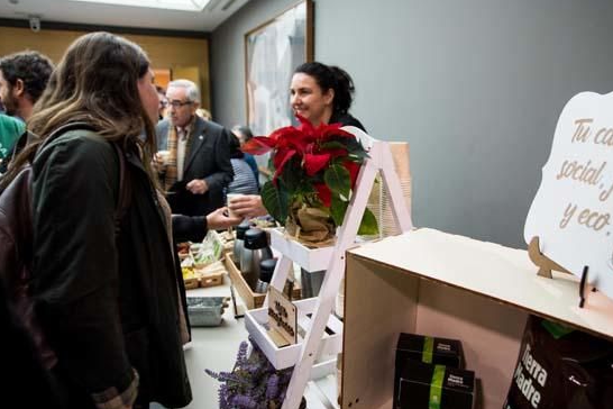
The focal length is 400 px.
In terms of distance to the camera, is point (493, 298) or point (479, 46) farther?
point (479, 46)

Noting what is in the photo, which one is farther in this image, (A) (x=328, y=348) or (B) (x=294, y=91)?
(B) (x=294, y=91)

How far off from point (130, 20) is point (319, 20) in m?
4.07

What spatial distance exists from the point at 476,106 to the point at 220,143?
1.62 metres

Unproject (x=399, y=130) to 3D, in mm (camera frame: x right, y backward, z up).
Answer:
(585, -2428, 461)

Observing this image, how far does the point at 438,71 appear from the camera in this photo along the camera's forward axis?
205 cm

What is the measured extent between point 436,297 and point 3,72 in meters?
1.62

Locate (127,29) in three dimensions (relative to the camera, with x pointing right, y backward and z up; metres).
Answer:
(-2.83, -6.55, 2.79)

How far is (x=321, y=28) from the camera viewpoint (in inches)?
127

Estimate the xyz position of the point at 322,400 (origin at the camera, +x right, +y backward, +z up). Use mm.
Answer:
(53, -1182, -580)

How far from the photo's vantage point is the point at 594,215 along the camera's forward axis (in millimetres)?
538

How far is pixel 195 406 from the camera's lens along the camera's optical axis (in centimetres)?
123

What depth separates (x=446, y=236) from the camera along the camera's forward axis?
0.90 m

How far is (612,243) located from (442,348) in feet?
1.54

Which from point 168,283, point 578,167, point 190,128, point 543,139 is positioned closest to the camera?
point 578,167

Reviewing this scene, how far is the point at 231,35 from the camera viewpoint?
5.68 meters

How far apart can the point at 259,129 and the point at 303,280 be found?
347cm

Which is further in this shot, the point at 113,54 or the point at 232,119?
the point at 232,119

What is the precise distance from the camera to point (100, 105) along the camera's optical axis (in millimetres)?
977

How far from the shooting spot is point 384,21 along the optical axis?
2.45 metres

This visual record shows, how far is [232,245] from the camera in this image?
6.76 feet

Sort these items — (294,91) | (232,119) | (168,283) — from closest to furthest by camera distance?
(168,283) → (294,91) → (232,119)

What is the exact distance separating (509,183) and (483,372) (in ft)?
3.40
